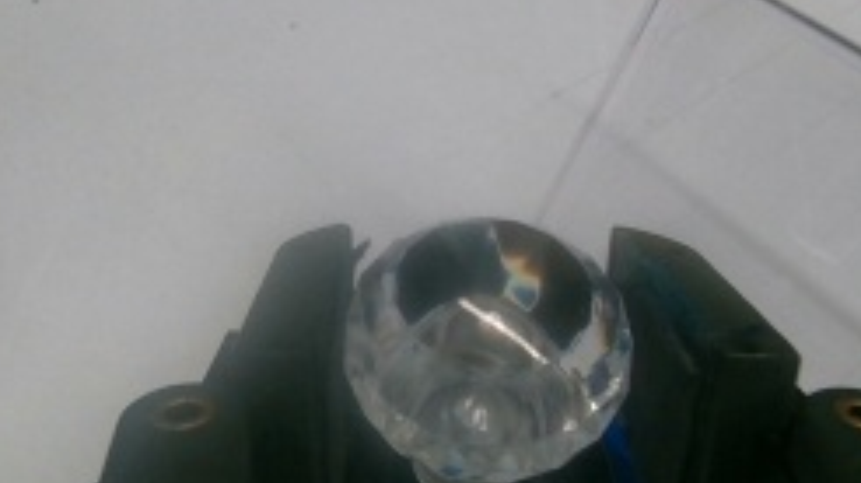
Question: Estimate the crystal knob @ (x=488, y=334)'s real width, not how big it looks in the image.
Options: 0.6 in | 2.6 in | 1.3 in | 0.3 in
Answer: 1.3 in

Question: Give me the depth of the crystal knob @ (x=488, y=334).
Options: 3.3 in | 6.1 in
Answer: 3.3 in

